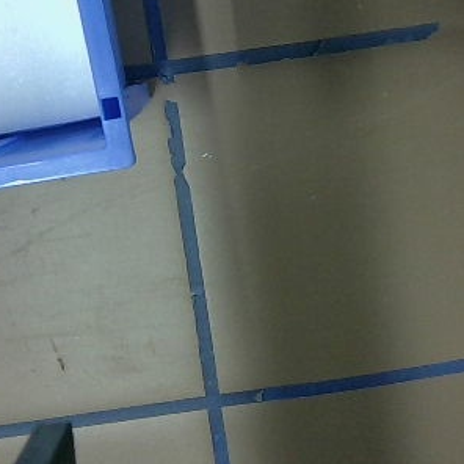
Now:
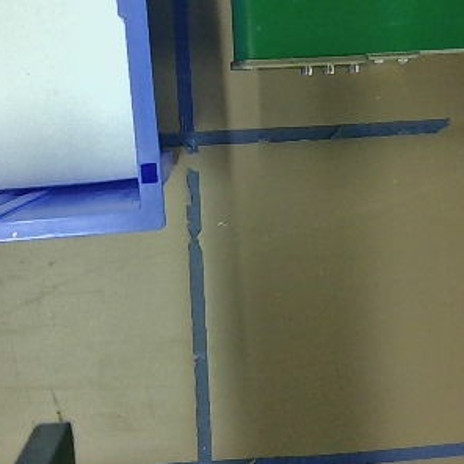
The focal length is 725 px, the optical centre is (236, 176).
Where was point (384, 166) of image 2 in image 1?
[373, 80]
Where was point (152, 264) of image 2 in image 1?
[138, 202]
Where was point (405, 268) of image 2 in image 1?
[402, 185]
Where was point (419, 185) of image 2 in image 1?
[411, 97]
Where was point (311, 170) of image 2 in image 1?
[295, 90]
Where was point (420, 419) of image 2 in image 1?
[428, 337]
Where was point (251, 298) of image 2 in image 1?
[244, 229]
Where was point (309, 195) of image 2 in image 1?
[296, 117]
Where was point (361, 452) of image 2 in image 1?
[369, 374]
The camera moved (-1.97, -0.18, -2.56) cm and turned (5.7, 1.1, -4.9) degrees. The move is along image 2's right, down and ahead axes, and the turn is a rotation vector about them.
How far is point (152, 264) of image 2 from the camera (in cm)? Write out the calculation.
In image 1: (138, 202)
Lens distortion: small
With the camera's turn undone = (138, 202) rotated by (-5.7, -1.1, 4.9) degrees = (118, 266)
Parallax in x = 118 - 152 = -34 px
Pixels from centre = 118 - 236 = -118 px
Depth = (focal length * move right - pixels from centre * move ahead) / parallax = (725 * (-1.97) - (-118) * (-2.56)) / (-34) = (-1428.25 - 302.08) / (-34) = -1730.33 / (-34) = 50.9 cm
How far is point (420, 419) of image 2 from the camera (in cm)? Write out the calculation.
In image 1: (428, 337)
Lens distortion: small
With the camera's turn undone = (428, 337) rotated by (-5.7, -1.1, 4.9) degrees = (401, 429)
Parallax in x = 401 - 420 = -19 px
Pixels from centre = 401 - 236 = 165 px
Depth = (focal length * move right - pixels from centre * move ahead) / parallax = (725 * (-1.97) - 165 * (-2.56)) / (-19) = (-1428.25 - (-422.4)) / (-19) = -1005.85 / (-19) = 52.9 cm
